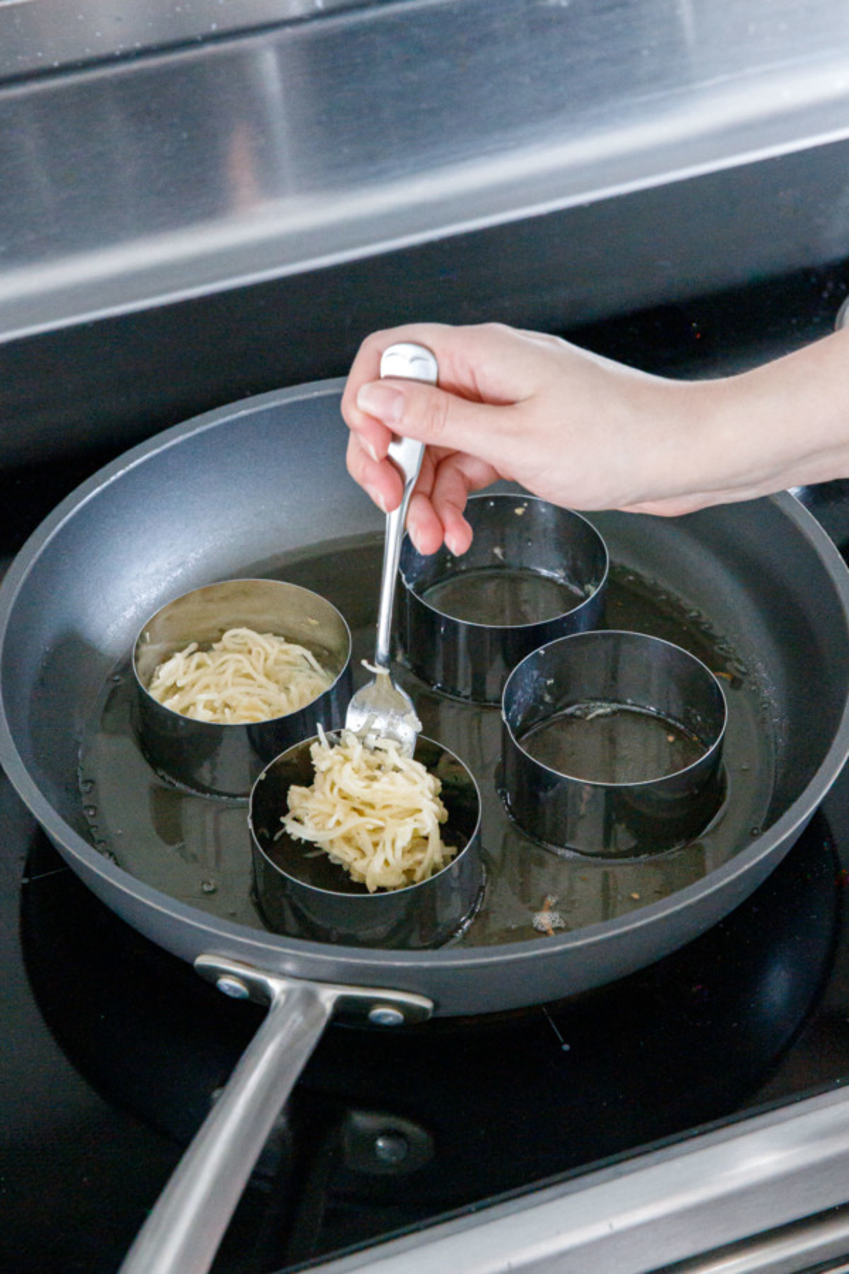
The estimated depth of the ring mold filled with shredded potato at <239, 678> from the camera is 746 mm.
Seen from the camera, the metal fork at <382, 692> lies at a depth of 727 mm.
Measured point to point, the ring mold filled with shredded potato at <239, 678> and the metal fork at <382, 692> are 58 mm apart.
